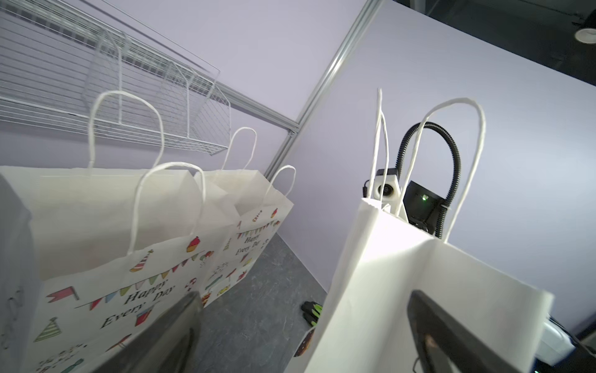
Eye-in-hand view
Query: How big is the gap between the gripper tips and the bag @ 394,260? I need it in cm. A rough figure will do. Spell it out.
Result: eight centimetres
